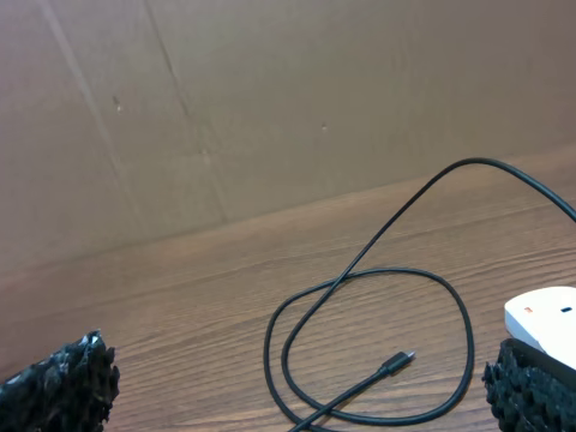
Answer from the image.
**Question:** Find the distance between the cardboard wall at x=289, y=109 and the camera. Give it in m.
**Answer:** That's 0.584 m.

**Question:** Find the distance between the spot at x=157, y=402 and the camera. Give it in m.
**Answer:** That's 0.352 m.

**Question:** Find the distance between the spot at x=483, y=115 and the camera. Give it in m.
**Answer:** That's 0.569 m.

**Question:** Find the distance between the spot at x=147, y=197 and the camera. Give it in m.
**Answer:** That's 0.656 m.

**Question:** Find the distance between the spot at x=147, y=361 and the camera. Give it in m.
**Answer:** That's 0.406 m.

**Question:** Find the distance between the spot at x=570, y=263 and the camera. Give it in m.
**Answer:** That's 0.347 m.

